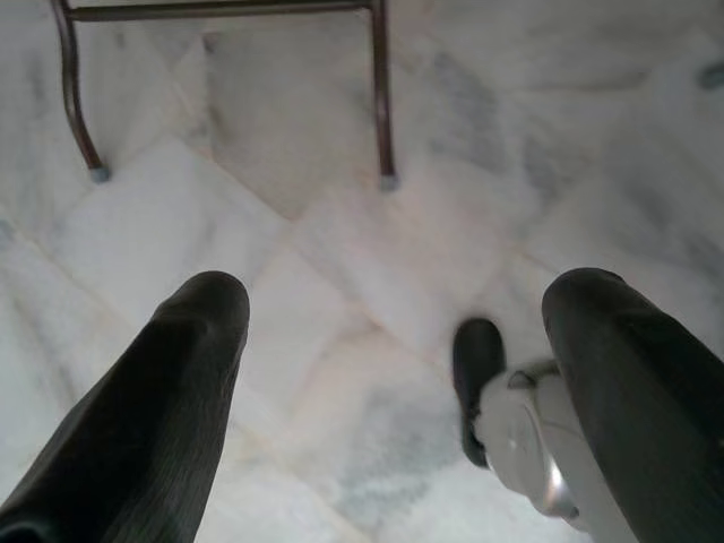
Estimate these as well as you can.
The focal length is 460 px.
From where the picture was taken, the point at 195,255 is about 67 cm away.
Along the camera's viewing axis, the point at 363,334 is 63 cm out.
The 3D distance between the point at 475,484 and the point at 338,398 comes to 21 cm.
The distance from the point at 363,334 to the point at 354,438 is 14 cm.
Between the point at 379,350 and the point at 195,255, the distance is 30 cm.
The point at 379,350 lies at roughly 63 cm from the camera.
